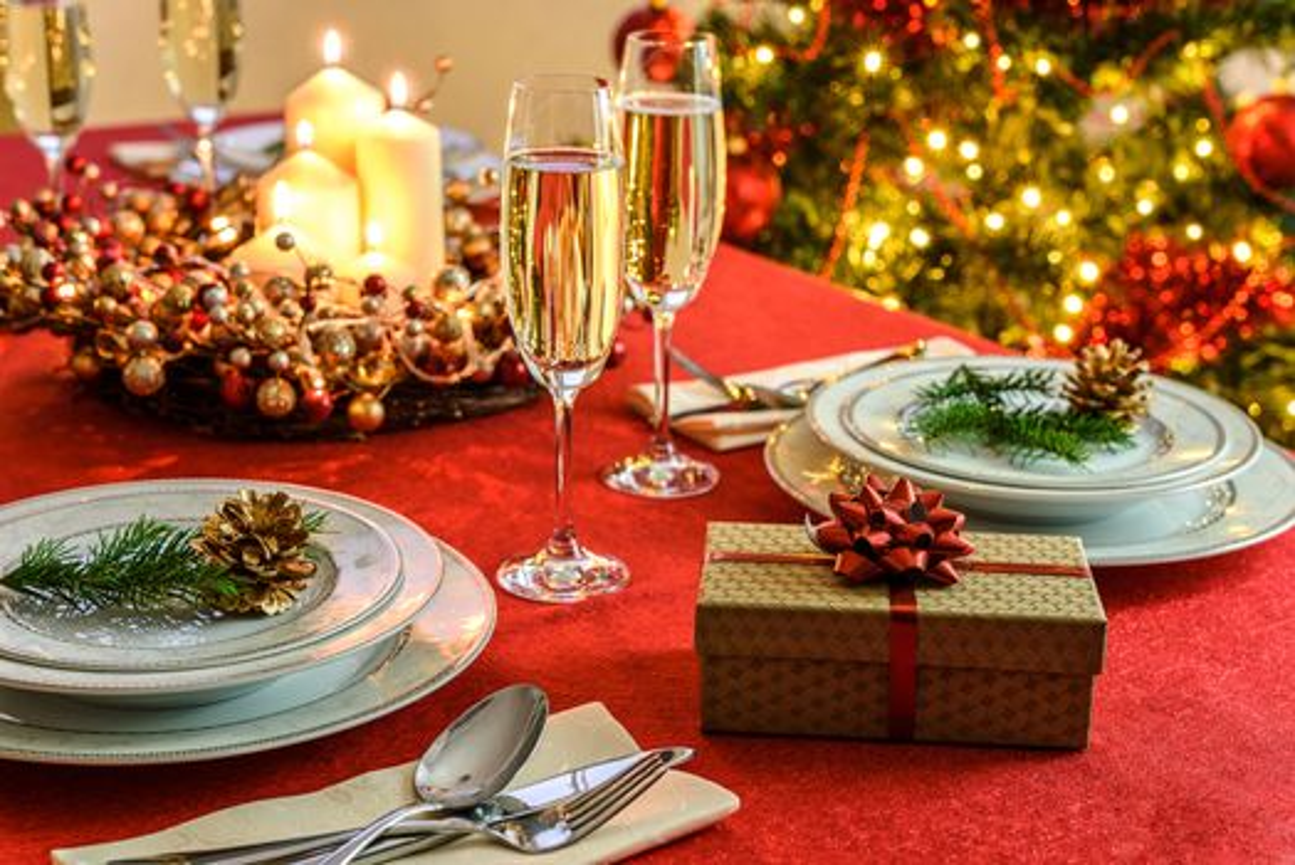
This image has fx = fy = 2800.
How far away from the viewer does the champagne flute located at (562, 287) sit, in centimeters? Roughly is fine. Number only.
124
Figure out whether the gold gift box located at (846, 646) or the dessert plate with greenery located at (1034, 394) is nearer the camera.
gold gift box
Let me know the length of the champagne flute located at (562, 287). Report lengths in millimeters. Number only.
231
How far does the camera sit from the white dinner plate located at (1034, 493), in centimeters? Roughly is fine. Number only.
130
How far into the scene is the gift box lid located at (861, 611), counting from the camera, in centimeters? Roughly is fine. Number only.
113
